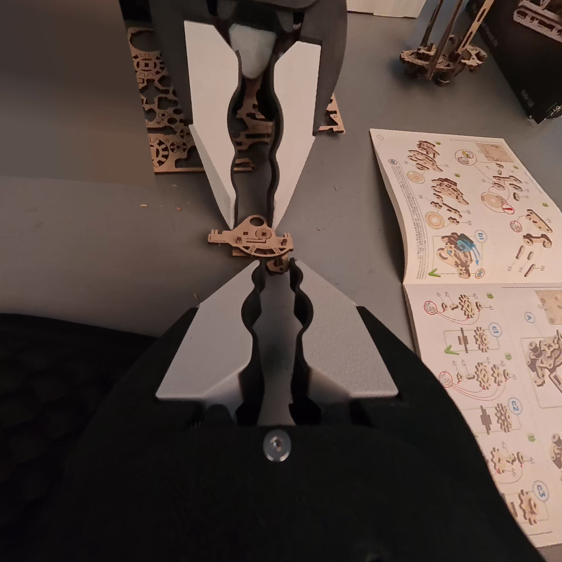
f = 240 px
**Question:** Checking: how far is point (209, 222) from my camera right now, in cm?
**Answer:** Roughly 17.1 cm.

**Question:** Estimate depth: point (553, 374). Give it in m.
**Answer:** About 0.164 m from the camera.

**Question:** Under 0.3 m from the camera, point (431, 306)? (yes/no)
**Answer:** Yes.

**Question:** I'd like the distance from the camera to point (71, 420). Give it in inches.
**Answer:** Close to 4.3 in.

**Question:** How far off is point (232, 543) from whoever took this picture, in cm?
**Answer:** I'd say 3.8 cm.

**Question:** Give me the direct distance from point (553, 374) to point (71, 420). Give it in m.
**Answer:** The distance is about 0.291 m.

